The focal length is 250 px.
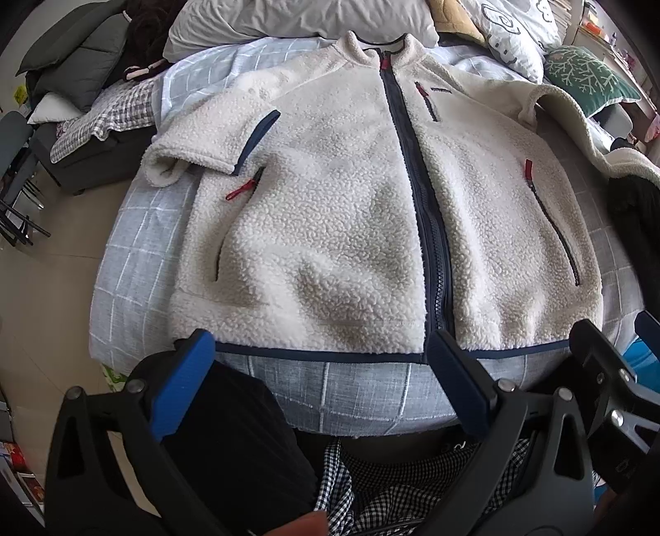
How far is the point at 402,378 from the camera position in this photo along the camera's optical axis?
18.8 centimetres

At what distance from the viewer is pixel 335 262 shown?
214mm

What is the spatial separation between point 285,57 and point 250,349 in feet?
1.963

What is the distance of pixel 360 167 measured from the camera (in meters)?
0.269

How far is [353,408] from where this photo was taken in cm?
19.2

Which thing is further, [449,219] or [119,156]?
[119,156]

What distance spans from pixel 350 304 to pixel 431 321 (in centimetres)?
7.0

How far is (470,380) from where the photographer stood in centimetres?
6.9

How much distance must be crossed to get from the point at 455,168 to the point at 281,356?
0.950 feet

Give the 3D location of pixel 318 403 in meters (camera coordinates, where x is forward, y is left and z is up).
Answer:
(0.199, 0.001, -0.125)

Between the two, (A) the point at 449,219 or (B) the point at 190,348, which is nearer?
(B) the point at 190,348

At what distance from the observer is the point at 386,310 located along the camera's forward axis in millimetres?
188

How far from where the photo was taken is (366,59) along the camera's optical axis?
0.402m

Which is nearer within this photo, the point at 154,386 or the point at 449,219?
the point at 154,386

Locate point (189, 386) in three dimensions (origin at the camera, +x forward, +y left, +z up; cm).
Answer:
(7.9, 4.9, -4.8)

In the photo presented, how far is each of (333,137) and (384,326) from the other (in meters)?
0.247

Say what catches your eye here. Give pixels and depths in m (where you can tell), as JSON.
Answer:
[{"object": "cream fleece jacket", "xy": [339, 215], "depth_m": 0.236}, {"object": "dark seat", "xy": [95, 136]}, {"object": "grey checked sheet", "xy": [136, 263], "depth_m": 0.265}]

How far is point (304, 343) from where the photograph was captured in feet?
0.596
